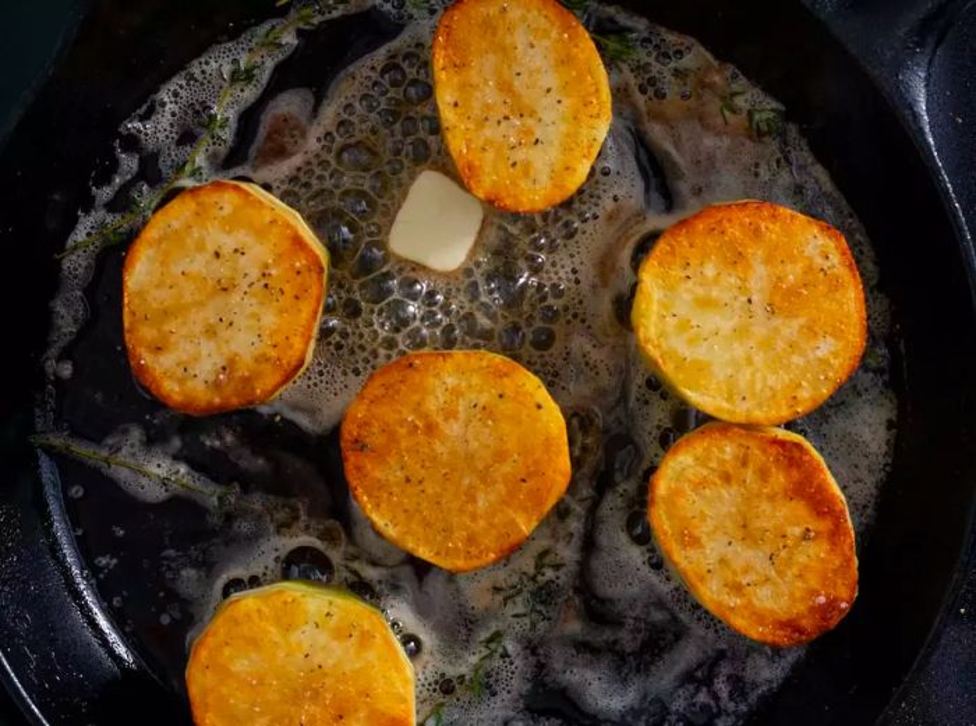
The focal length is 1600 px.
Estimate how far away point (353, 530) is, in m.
0.444
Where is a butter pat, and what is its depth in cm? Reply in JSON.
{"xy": [437, 223], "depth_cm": 43.7}
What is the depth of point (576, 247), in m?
0.445
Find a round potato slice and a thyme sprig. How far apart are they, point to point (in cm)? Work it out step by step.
Round potato slice: pixel (752, 311), depth ≈ 41.4 cm
Thyme sprig: pixel (131, 466), depth ≈ 44.2 cm
Offset across the image ≈ 17.2 cm
Depth offset = 44.2 − 41.4 = 2.8 cm
Total distance = √(offset across the image² + depth offset²) = √(17.2² + 2.8²) = 17.4 cm
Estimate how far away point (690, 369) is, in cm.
41.5
